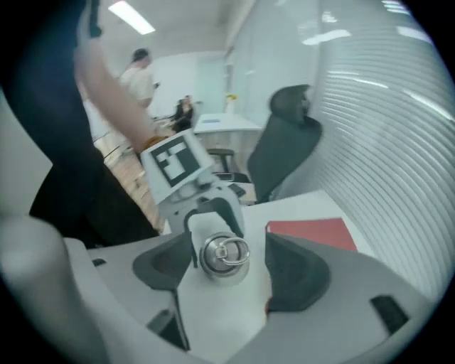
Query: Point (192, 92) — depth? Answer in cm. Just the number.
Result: 239.8
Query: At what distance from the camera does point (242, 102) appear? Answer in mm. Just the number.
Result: 1279
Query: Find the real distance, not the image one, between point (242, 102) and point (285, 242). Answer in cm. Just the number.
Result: 166.8
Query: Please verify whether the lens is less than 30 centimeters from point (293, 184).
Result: no
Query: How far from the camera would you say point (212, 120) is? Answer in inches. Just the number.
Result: 42.9
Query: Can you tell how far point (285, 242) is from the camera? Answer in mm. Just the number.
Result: 63
